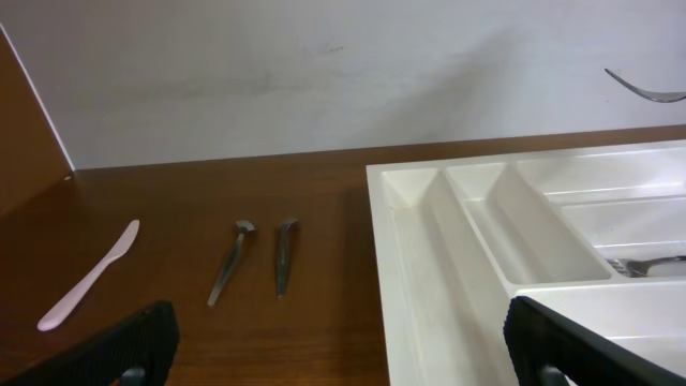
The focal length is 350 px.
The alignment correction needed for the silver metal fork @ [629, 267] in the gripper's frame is 264 millimeters to the right and 129 millimeters down.
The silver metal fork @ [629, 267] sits 347 millimeters from the gripper's fingertips.
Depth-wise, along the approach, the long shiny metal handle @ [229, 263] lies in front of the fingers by 232 millimeters.
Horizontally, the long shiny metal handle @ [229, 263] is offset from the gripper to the left.
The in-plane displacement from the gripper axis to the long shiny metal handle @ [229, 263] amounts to 123 millimeters to the left and 160 millimeters down.
